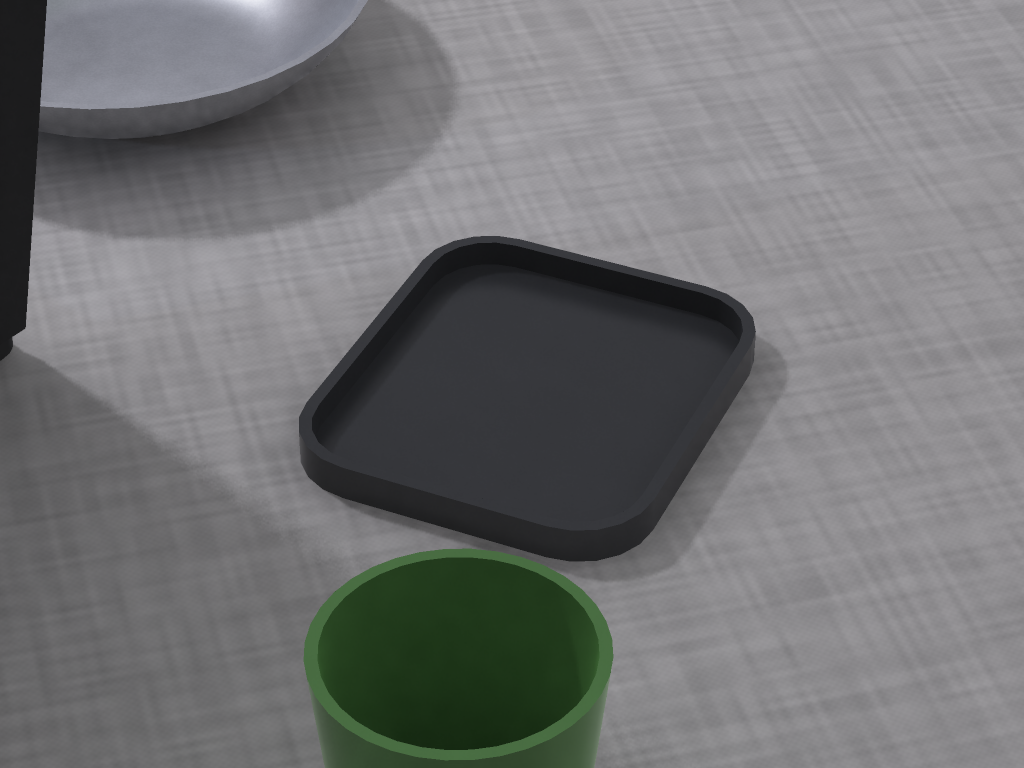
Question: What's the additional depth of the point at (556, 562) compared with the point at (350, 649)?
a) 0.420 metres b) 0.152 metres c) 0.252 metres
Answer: b)

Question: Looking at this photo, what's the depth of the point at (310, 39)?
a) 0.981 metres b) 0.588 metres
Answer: a)

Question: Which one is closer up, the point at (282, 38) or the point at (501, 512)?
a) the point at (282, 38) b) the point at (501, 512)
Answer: b)

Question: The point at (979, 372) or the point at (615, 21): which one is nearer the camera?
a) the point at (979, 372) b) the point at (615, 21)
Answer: a)

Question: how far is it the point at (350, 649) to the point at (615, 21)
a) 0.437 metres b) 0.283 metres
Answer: a)

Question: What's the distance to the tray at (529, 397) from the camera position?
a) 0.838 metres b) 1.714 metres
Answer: a)

